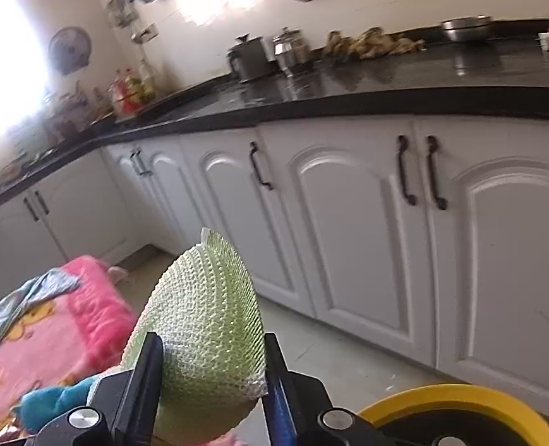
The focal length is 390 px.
At what distance from the camera does pixel (50, 73) appear? No need to be exact. Spell it out.
One hundred ninety-nine centimetres.

Estimate the camera's range to pixel (232, 270). No need to be exact. Spell it out.
Thirteen centimetres.

Compared with pixel (48, 56), is pixel (314, 226) farther from the camera?
No.

